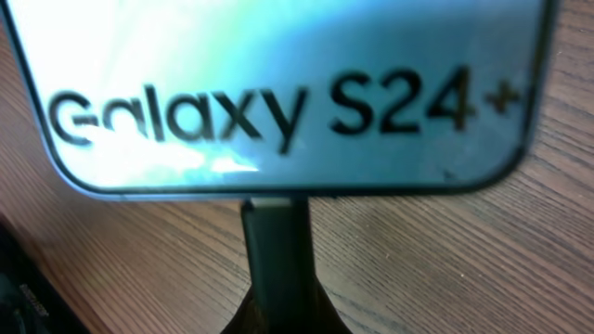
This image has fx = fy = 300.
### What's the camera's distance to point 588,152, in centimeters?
Seen from the camera, point 588,152 lies at a depth of 15.5 centimeters.

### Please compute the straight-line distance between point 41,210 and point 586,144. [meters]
Going straight from point 41,210 to point 586,144 covers 0.461 meters.

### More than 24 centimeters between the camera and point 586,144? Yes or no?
No.

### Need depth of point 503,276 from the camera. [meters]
Along the camera's viewing axis, point 503,276 is 0.167 meters out.

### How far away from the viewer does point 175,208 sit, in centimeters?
The distance between the lens and point 175,208 is 25.3 centimeters.

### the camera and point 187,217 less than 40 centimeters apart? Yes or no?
Yes.

